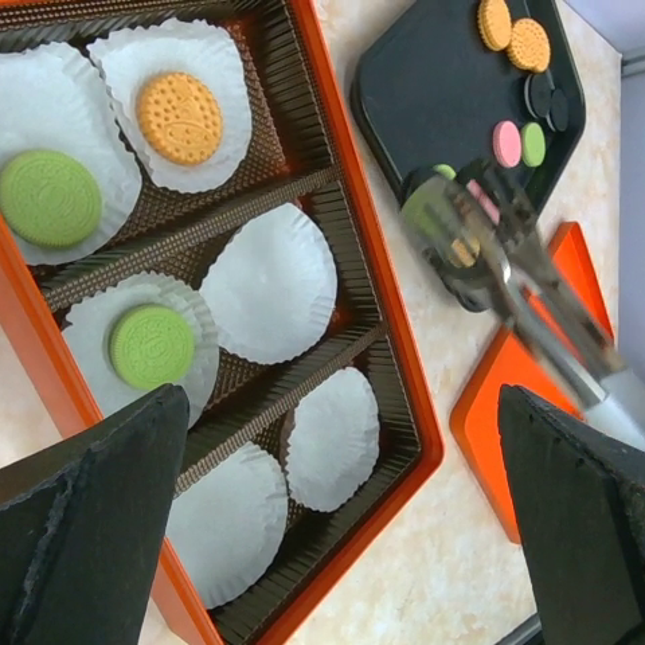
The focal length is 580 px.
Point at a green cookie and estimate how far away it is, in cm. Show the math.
Pixel: (47, 194)
Edge pixels: (49, 151), (49, 247)
Size in pixels = 247 - 151 = 96 px
True size ≈ 4.4 cm
Depth = focal length * true size / size in pixels = 580 * 4.4 / 96 = 26.6 cm
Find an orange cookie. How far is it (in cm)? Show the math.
Pixel: (178, 108)
Edge pixels: (146, 84), (214, 151)
Size in pixels = sqrt((214 - 146)^2 + (151 - 84)^2) = 95 px
True size ≈ 4.7 cm
Depth = focal length * true size / size in pixels = 580 * 4.7 / 95 = 28.7 cm
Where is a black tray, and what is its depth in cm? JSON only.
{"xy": [436, 88], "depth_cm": 49.5}
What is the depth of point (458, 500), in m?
0.53
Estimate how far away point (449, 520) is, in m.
0.52
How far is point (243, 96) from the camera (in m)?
0.34
